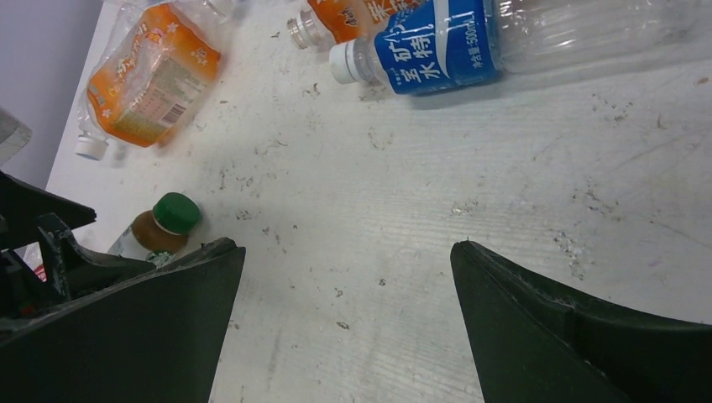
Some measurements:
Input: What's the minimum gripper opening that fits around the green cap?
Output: Approx. 0.038 metres.
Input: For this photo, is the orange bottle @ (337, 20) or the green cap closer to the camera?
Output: The orange bottle.
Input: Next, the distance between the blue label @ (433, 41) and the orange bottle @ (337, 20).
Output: Approx. 0.111 metres.
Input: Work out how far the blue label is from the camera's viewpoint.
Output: Approx. 0.218 metres.
